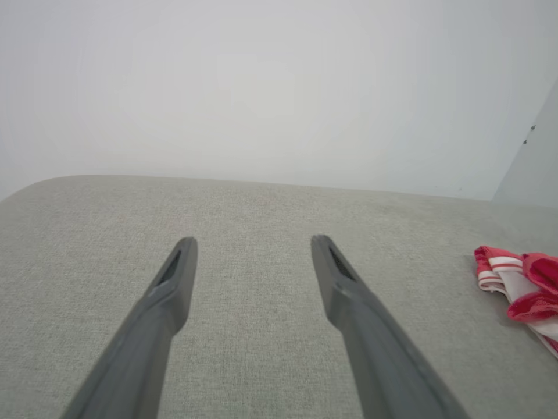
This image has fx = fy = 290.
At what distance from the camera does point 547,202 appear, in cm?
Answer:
82 cm.
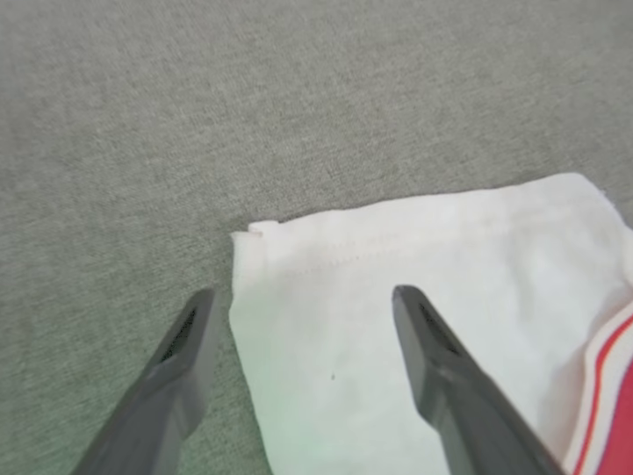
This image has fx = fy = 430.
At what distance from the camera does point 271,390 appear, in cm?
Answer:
14 cm.
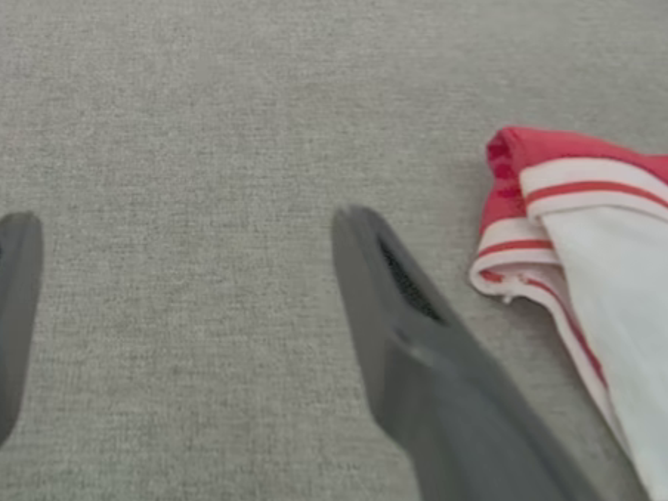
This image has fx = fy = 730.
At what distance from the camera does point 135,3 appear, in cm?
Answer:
33 cm.
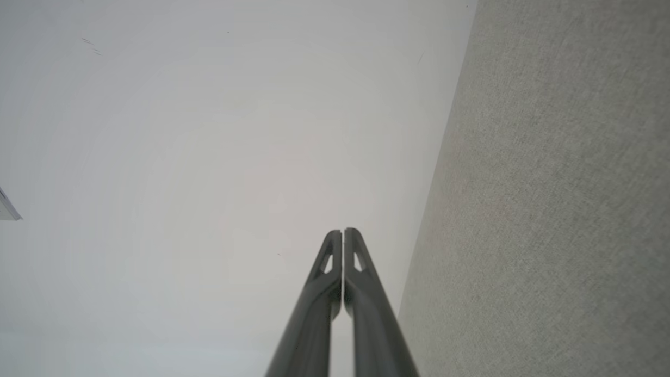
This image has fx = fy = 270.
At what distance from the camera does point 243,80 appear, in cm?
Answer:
47 cm.
